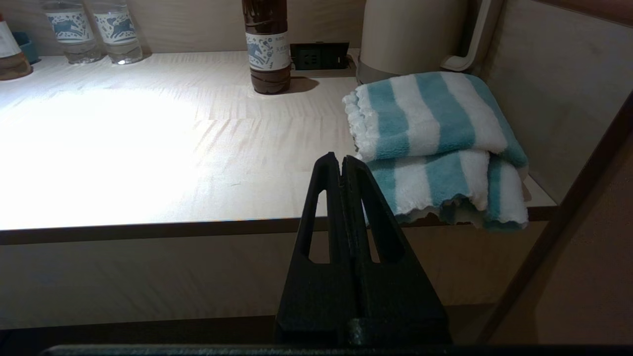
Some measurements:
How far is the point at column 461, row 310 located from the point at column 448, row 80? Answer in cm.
They're about 29.0 cm apart.
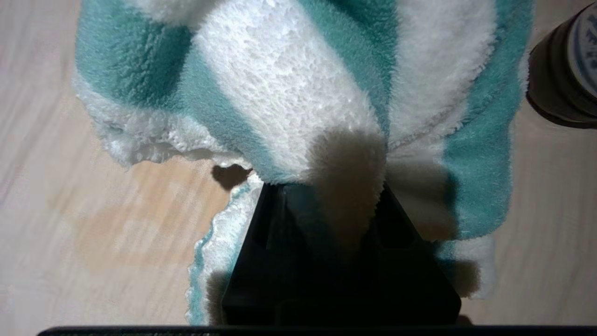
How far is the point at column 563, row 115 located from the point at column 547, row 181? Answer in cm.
They're about 4.3 cm apart.
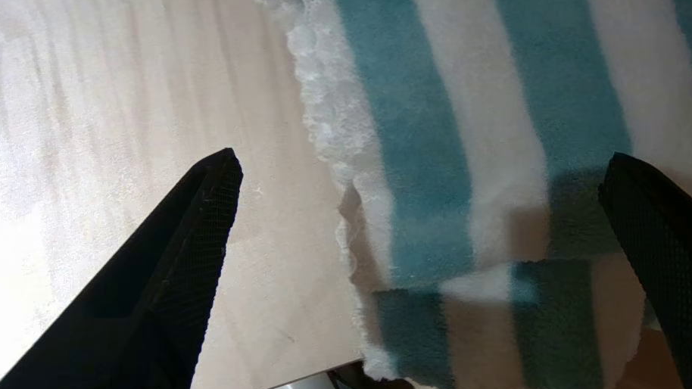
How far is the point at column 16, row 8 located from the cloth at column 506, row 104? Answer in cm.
They're about 24.6 cm apart.
